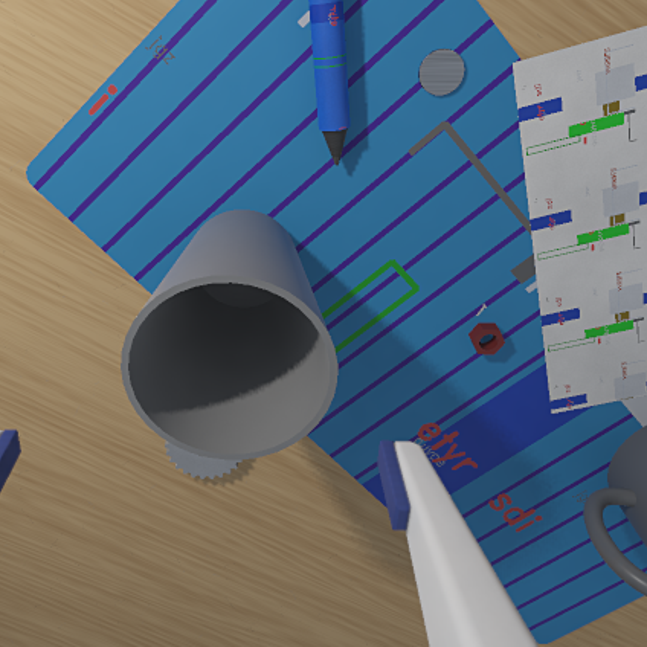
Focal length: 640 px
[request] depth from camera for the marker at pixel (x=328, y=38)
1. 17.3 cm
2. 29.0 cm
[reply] 2. 29.0 cm
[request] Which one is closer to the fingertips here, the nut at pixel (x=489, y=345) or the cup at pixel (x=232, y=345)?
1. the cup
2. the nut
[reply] 1. the cup
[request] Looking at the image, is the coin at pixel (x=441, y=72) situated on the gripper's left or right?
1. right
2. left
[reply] 1. right
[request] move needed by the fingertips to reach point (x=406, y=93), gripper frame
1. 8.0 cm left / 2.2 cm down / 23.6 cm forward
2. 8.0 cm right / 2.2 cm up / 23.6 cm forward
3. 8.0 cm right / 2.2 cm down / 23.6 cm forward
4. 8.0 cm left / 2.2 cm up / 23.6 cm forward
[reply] 2. 8.0 cm right / 2.2 cm up / 23.6 cm forward
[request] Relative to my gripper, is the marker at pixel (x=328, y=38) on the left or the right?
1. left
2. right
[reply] 2. right
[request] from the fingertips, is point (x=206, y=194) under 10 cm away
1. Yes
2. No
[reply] 2. No
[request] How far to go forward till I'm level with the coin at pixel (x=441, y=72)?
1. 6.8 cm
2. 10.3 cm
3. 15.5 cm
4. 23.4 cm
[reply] 4. 23.4 cm
